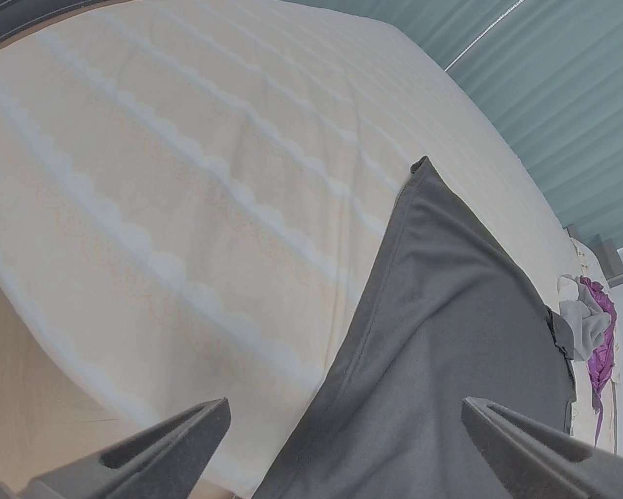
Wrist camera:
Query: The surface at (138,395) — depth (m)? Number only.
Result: 0.110
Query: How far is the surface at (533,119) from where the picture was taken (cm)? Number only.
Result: 103.4
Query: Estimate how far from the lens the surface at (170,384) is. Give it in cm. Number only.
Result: 11.8
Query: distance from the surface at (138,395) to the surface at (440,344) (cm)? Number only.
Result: 23.6
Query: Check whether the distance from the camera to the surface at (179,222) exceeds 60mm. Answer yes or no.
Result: yes
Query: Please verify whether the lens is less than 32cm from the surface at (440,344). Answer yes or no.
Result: yes
